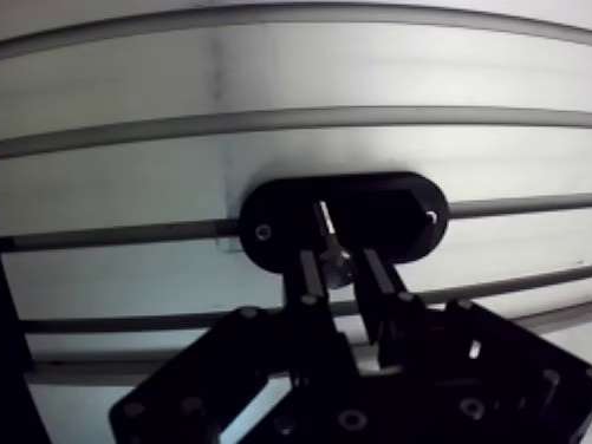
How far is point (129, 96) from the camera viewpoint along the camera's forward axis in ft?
0.626

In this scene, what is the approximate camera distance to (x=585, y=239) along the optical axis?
0.250m

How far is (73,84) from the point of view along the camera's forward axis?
18.5cm

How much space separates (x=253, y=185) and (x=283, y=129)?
1.18 inches

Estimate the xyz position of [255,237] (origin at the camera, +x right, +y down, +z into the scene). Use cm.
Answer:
(-1.9, 0.7, 20.9)

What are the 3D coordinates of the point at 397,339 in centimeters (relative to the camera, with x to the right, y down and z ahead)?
(2.9, 3.4, 12.5)

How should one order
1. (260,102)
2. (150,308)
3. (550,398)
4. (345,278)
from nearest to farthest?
(550,398), (345,278), (260,102), (150,308)

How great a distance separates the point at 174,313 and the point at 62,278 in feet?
0.206

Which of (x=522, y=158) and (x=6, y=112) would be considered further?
(x=522, y=158)

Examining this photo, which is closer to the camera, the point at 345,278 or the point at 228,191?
the point at 345,278

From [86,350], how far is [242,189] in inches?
5.01

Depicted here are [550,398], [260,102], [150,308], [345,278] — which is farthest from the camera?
[150,308]

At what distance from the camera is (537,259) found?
9.77 inches

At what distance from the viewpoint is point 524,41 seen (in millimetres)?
207

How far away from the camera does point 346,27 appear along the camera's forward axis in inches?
7.67

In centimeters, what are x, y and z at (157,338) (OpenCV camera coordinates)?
(-7.3, 6.3, 23.0)

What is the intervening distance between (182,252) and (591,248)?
254 mm

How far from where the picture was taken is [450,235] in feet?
0.770

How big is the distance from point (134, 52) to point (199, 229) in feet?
0.299

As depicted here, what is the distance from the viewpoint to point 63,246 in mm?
210

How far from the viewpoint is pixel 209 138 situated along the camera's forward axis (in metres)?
0.202

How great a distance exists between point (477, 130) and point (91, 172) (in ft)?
0.636

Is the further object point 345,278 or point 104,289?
point 104,289
